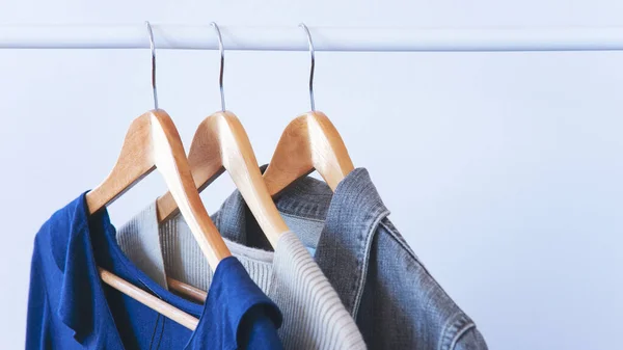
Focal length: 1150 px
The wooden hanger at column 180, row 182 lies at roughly 90.2 cm from the camera.
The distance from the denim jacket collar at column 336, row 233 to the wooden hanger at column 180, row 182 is 13.0 cm.
